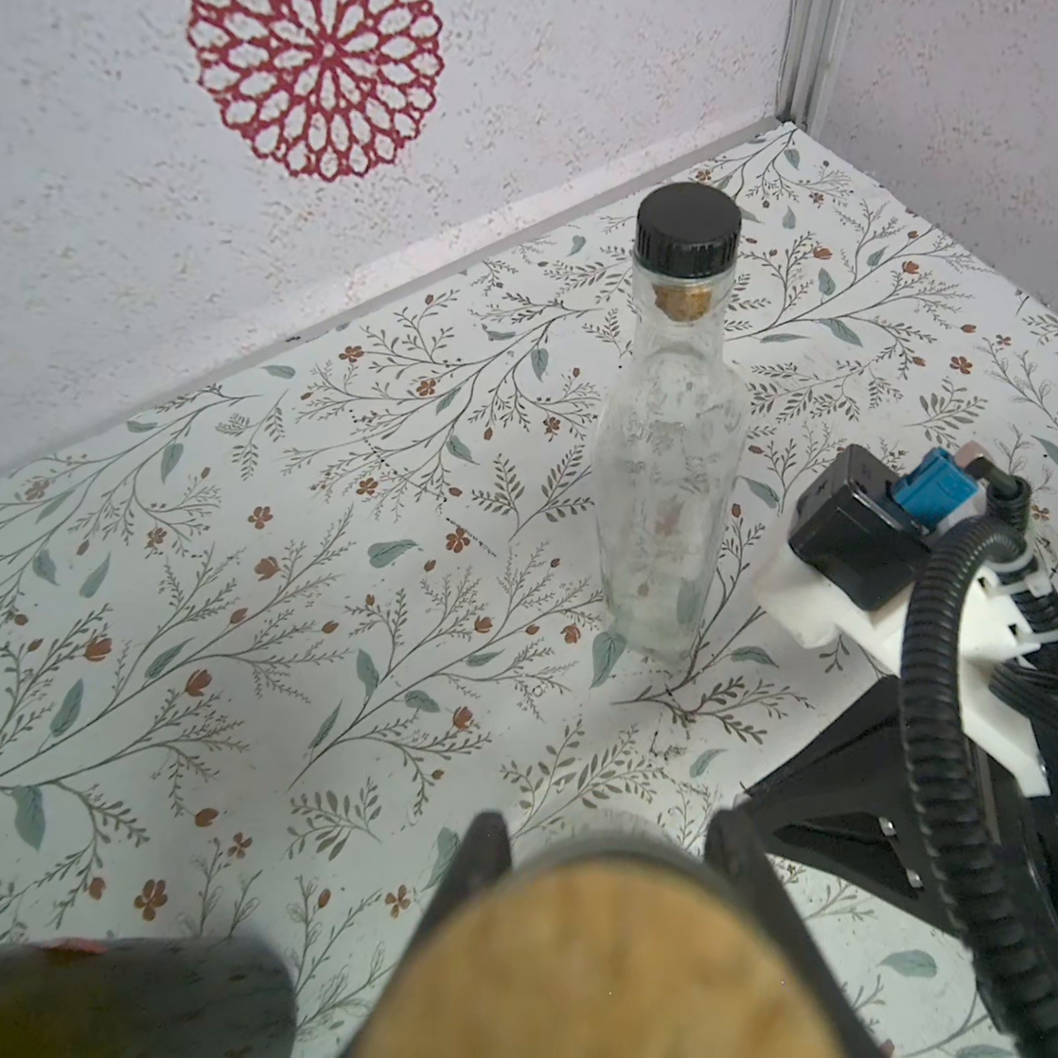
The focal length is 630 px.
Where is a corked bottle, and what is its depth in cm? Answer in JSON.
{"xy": [672, 421], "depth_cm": 22.6}
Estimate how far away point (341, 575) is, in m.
0.41
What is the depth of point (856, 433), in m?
0.46
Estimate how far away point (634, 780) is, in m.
0.34
